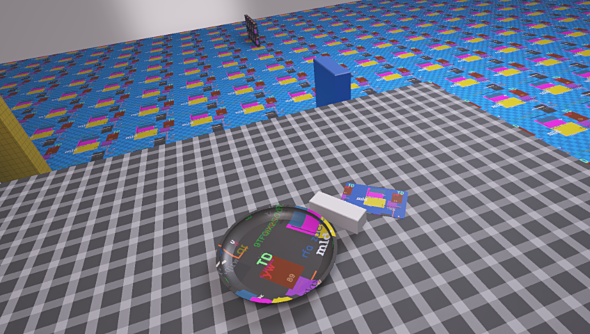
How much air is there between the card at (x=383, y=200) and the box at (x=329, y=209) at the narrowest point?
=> About 0.7 cm
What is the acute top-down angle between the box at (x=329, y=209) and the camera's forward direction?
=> About 49°
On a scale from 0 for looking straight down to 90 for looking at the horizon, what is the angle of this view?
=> About 54°
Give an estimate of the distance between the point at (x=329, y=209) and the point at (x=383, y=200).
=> About 8.5 cm
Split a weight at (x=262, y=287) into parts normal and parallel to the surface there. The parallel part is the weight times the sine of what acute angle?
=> About 0°
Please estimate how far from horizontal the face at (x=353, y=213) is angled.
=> About 0°
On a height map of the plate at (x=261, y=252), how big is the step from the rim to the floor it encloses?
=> About 1.1 cm
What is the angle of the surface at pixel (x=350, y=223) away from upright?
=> About 0°
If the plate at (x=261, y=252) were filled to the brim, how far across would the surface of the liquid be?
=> About 13.2 cm
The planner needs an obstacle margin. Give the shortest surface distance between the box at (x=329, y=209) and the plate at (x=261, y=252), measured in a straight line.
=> About 0.5 cm
